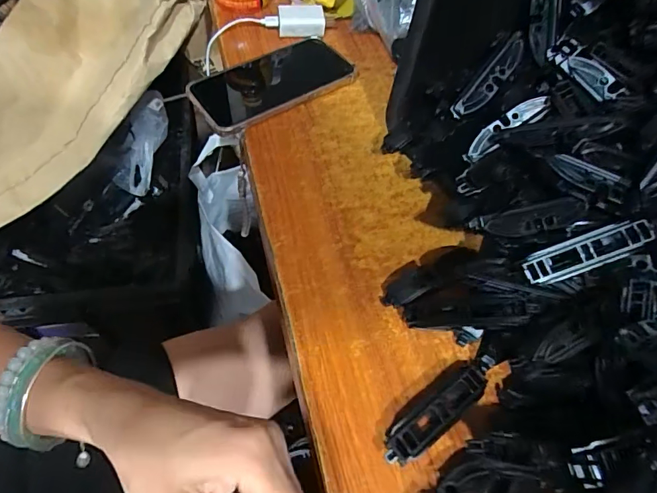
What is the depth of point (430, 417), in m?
0.26
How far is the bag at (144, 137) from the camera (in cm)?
81.9
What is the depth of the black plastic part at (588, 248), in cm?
26.7
